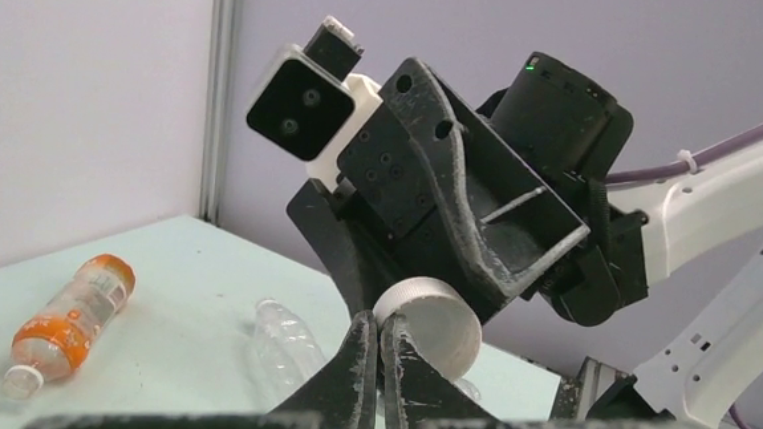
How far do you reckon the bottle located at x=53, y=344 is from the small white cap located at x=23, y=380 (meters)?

0.040

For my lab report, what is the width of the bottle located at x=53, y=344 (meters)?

0.063

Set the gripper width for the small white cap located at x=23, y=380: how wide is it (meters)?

0.035

